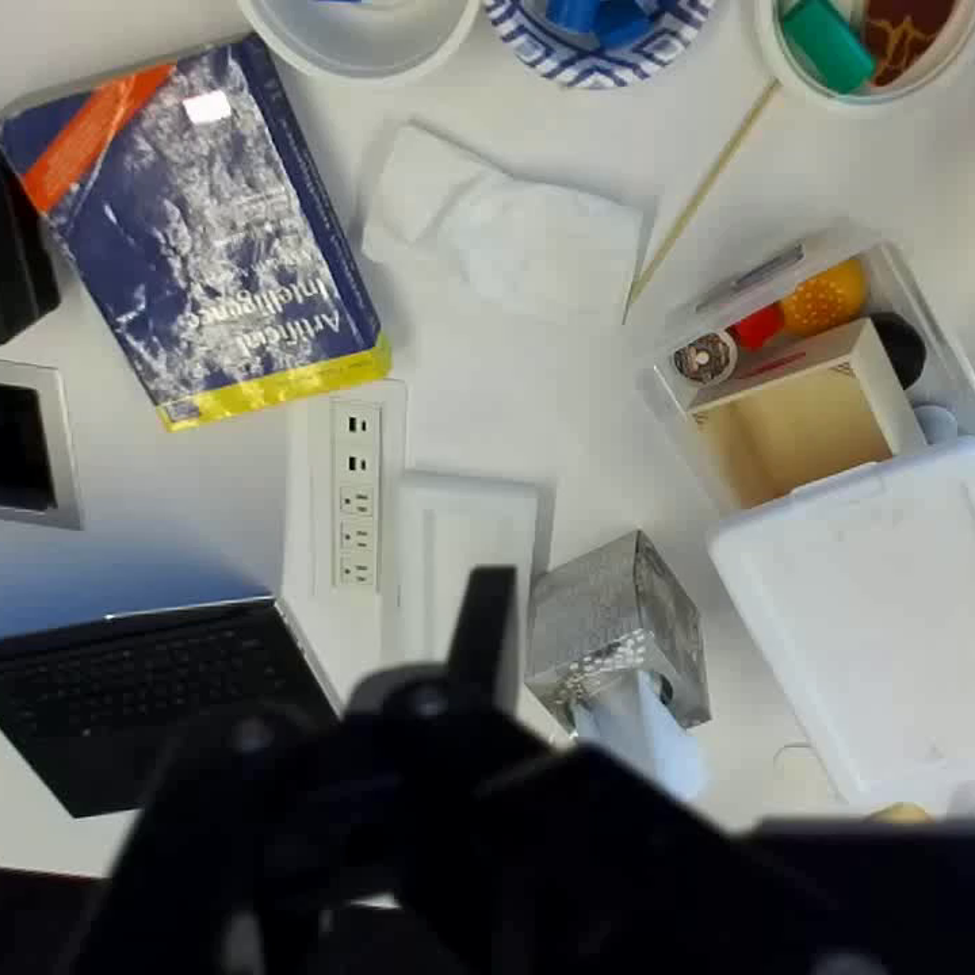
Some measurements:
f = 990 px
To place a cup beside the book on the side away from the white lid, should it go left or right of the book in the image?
Left.
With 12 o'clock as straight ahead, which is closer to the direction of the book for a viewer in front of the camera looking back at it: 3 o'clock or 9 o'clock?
3 o'clock.
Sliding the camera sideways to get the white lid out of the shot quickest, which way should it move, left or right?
Left.
